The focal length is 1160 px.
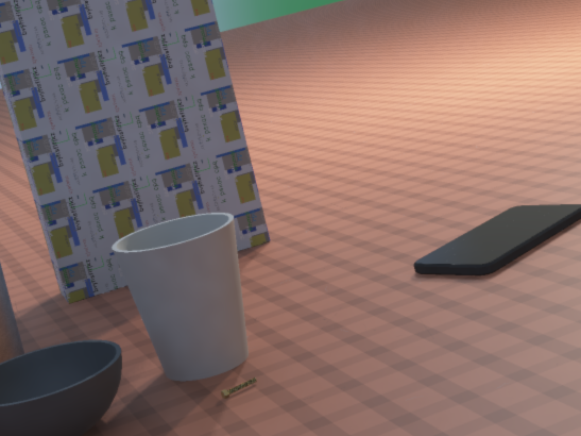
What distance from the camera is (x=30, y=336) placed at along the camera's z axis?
0.93 m

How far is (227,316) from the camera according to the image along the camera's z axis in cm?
73.3

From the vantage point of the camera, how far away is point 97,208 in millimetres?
1003

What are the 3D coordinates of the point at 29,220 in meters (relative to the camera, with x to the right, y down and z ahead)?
(-0.335, 0.003, 1.483)

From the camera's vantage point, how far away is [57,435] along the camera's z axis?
2.178 feet

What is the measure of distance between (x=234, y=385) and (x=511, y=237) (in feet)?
0.86

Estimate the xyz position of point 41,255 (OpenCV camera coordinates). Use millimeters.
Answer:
(-267, 40, 1242)

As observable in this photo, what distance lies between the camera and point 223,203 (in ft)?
3.41

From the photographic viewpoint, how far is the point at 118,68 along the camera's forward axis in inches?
39.11

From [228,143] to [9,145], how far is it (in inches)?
62.09

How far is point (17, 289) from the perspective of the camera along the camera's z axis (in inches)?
43.64

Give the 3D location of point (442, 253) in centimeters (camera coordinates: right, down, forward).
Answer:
(11.2, 2.6, 85.9)

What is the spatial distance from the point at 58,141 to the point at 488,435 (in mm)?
541

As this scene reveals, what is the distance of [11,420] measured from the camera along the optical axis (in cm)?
65.0

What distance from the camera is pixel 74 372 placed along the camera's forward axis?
0.74 m

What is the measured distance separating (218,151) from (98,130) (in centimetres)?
10.9
